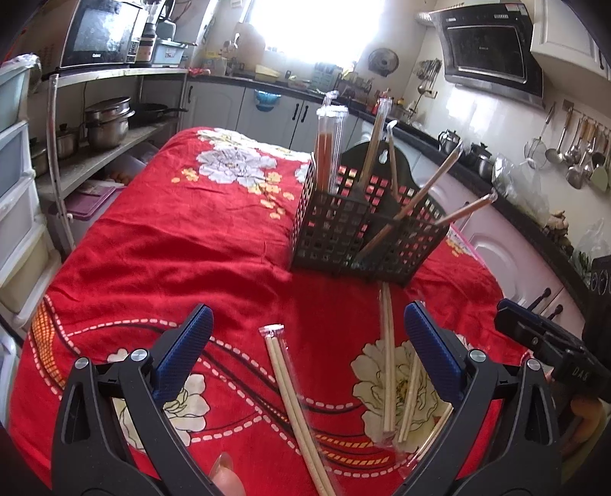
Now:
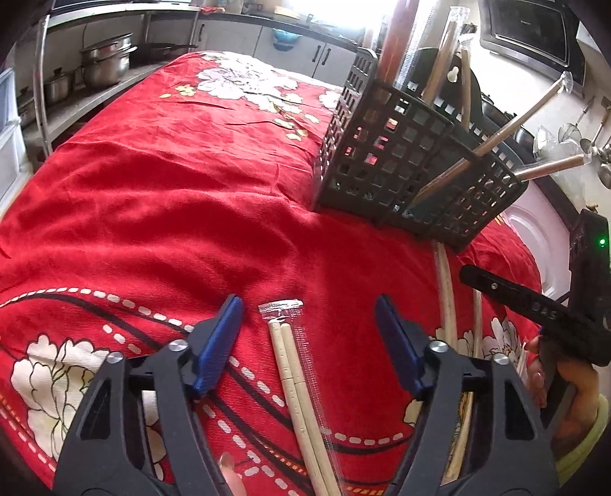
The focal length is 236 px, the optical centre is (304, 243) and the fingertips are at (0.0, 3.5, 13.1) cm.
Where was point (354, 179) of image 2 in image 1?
[313, 249]
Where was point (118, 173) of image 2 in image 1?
[159, 248]
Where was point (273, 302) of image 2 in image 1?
[266, 326]
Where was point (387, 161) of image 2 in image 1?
[332, 236]
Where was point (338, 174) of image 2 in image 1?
[303, 247]
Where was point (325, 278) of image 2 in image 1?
[297, 312]
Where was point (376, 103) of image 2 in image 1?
[318, 203]
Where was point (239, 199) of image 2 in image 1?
[242, 268]
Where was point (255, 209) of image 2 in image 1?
[252, 274]
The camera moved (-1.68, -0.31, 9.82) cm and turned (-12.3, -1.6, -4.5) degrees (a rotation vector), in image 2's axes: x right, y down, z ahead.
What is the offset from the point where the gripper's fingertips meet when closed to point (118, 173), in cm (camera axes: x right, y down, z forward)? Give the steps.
Match in image 1: (159, 248)
Lens distortion: too large to triangulate
Depth by eye ≈ 12.6 cm
Right of the camera ≈ -13.5 cm
Down from the camera ≈ -5.1 cm
Offset = (right, down, depth) - fingertips = (-13.5, -5.1, 12.6) - (0.0, 3.5, 13.1) = (-13.5, -8.6, -0.5) cm
If I closed now, would that point be between the fingertips? no
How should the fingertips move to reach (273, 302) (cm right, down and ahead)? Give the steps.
Match in image 1: (266, 326)
Lens distortion: too large to triangulate
Depth by eye ≈ 12.0 cm
Right of the camera = (x - centre x) × depth / focal length = (273 - 304) × 12.0 / 236 = -1.6 cm
Down from the camera = (y - centre y) × depth / focal length = (302 - 243) × 12.0 / 236 = 3.0 cm
Offset = (right, down, depth) - fingertips = (-1.6, 3.0, 12.0) - (0.0, 3.5, 13.1) = (-1.6, -0.5, -1.1) cm
If I closed now, would that point be between the fingertips? yes
